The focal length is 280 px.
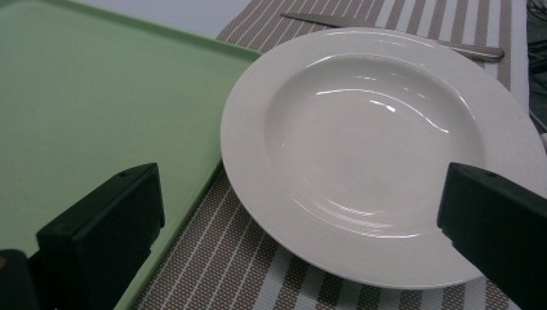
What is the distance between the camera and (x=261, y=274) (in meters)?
0.18

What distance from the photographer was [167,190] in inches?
8.20

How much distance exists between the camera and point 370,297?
0.17m

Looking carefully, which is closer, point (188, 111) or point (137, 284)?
point (137, 284)

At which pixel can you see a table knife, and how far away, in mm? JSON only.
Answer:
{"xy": [487, 53], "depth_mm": 272}

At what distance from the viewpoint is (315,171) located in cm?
20.7

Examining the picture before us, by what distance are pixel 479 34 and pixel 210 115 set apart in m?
0.29

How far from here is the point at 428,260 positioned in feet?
0.50

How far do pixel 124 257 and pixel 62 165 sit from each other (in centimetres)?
20.3

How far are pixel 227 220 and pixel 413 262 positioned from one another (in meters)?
0.12

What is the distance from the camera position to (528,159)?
18.3 cm

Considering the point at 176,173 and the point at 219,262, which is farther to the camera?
the point at 176,173

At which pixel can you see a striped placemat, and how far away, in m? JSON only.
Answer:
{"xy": [258, 271], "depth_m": 0.177}

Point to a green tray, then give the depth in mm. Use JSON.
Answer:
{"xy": [83, 102], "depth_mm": 260}

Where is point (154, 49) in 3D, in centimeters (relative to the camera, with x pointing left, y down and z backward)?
(12.7, -11.2, -29.8)

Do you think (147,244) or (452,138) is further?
(452,138)

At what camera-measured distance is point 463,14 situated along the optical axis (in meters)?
0.32

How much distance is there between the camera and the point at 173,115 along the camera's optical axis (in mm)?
248

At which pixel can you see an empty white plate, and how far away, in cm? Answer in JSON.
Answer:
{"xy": [379, 149], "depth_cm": 21.6}

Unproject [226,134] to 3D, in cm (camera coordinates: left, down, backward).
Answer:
(3.2, -1.4, -19.5)

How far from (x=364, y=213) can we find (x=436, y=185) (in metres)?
0.06
